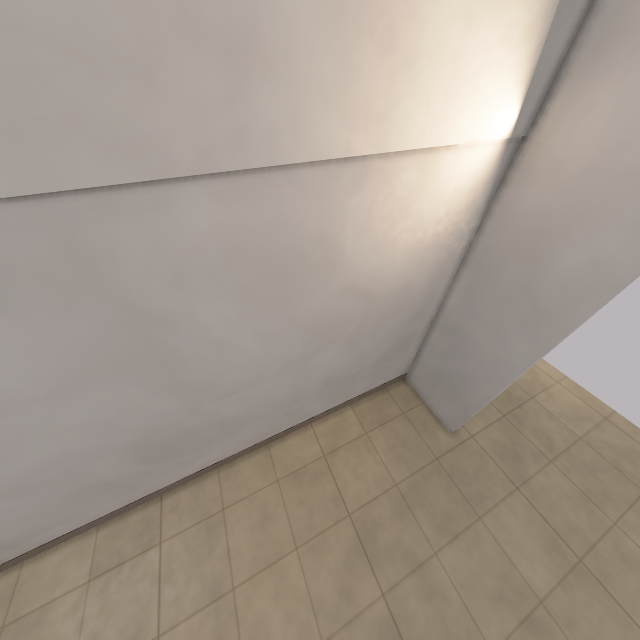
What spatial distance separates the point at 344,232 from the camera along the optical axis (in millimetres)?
700

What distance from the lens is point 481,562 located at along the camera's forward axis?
3.710 feet

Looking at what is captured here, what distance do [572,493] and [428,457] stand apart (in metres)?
0.794

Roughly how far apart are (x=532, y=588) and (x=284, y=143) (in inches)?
80.90

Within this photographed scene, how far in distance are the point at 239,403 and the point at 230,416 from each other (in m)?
0.106

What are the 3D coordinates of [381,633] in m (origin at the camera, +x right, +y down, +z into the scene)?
(0.268, 1.368, 0.988)

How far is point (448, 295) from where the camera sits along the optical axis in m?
1.216

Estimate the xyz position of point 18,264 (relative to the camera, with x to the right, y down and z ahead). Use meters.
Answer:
(-0.579, -0.106, 0.434)

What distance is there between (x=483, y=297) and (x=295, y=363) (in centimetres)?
92.1

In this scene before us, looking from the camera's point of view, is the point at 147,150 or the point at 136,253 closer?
the point at 147,150

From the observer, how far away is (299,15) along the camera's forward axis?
377 mm

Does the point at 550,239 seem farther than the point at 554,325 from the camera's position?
No

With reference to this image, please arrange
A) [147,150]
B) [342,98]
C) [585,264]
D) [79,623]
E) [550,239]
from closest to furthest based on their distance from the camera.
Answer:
[147,150] → [342,98] → [585,264] → [550,239] → [79,623]

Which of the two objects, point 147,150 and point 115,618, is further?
point 115,618

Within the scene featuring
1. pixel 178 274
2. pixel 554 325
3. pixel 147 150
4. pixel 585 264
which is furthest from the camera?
pixel 554 325

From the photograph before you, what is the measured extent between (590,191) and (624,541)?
179.6 centimetres

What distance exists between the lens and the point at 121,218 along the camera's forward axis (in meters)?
0.455

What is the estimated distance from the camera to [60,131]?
35.1cm

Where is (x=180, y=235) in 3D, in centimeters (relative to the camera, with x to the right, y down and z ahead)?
(-31.9, -19.3, 51.8)

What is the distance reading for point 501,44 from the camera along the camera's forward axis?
53.7cm

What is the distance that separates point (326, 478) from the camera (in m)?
1.384

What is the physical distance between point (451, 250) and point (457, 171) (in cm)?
34.4

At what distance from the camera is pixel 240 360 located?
2.879ft
